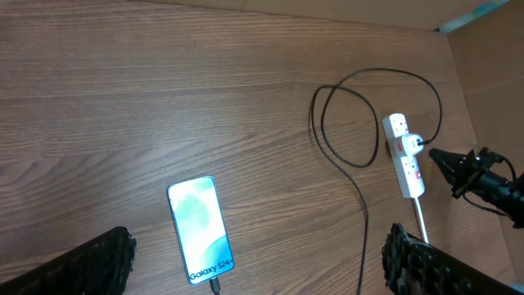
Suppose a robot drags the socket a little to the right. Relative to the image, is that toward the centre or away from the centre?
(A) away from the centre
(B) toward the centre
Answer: A
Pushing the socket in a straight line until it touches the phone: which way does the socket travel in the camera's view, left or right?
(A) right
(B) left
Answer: B
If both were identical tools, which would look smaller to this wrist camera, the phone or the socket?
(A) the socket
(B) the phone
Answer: A
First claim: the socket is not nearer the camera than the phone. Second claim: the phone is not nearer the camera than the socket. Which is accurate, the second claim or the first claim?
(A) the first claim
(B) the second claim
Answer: A
